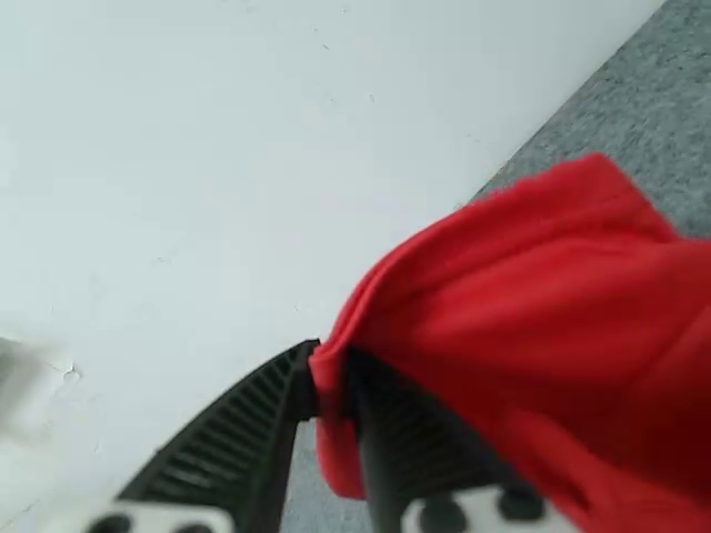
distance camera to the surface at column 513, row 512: 7 cm
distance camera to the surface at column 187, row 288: 47 cm
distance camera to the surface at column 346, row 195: 45 cm
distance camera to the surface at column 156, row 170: 40 cm
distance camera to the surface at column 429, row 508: 8 cm
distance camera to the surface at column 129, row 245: 44 cm
